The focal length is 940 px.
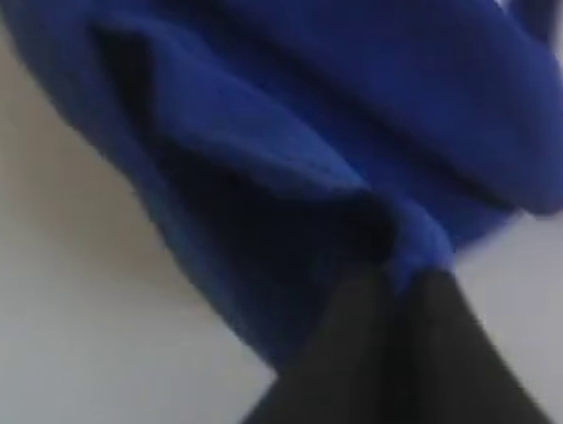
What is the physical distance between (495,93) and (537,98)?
16mm

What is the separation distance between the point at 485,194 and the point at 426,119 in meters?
0.039

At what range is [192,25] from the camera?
332 millimetres

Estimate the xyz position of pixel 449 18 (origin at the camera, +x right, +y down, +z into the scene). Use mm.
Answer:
(60, -69, 332)

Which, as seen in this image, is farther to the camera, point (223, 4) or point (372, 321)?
point (223, 4)

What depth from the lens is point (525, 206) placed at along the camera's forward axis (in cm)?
35.3

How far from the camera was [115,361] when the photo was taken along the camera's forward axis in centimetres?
37.8

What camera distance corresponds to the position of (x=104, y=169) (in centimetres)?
37.6

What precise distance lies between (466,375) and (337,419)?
14 mm

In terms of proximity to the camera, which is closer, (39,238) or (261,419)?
(261,419)

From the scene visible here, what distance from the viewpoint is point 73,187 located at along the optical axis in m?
0.377

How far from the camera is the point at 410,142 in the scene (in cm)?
34.5

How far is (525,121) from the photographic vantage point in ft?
1.118

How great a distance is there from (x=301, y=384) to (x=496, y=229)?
282 millimetres

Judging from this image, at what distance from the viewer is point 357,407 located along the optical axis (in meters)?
0.087

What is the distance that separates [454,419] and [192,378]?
0.300 m

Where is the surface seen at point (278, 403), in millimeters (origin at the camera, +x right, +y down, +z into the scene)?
(0, 17, 87)

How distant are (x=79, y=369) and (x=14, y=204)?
67 millimetres

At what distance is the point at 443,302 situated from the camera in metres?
0.105

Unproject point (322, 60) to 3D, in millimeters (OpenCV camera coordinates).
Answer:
(14, -54, 334)

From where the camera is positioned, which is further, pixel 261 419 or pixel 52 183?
pixel 52 183
